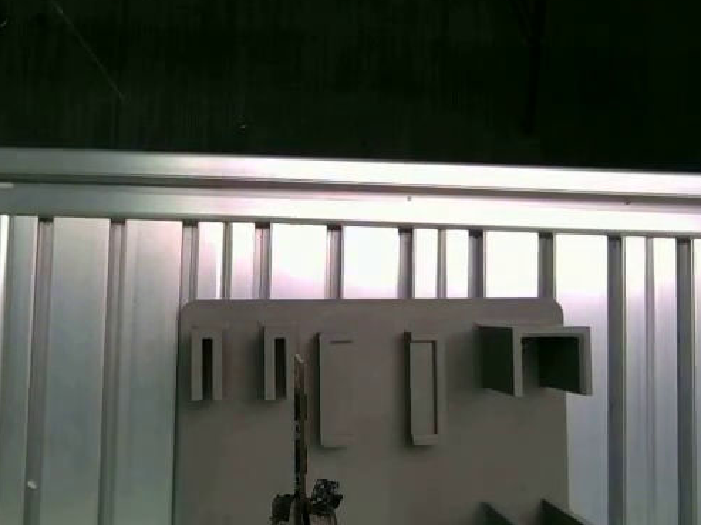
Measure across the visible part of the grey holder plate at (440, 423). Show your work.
True size ≈ 20.8 cm
Edges: (178, 448), (566, 448)
Size in the image = 566 - 178 = 388 px
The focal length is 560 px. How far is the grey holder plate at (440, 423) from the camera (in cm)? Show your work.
Depth = focal length * true size / size in the image = 560 * 20.8 / 388 = 30.0 cm
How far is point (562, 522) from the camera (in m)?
0.279
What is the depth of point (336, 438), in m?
0.287
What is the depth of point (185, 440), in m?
0.297
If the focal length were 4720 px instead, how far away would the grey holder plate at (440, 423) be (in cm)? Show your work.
Depth = focal length * true size / size in the image = 4720 * 20.8 / 388 = 253.0 cm
